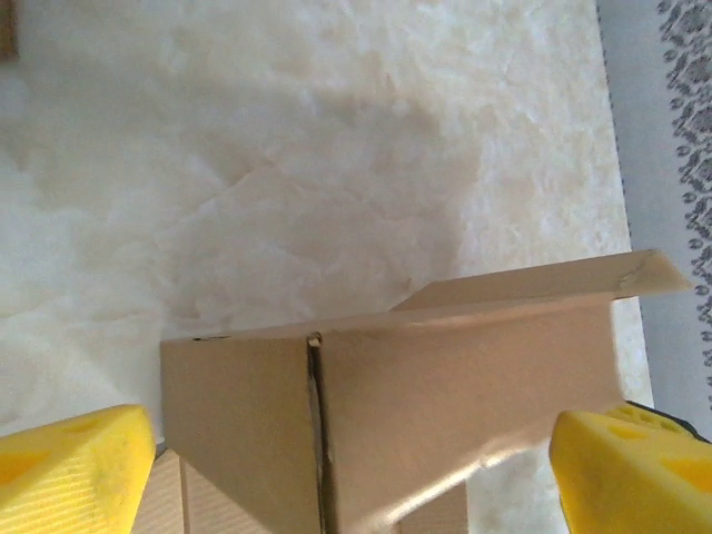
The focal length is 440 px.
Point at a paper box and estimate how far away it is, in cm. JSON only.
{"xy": [327, 427], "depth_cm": 9.9}
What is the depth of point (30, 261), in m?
0.190
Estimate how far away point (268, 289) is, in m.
0.255
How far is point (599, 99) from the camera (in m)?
0.516
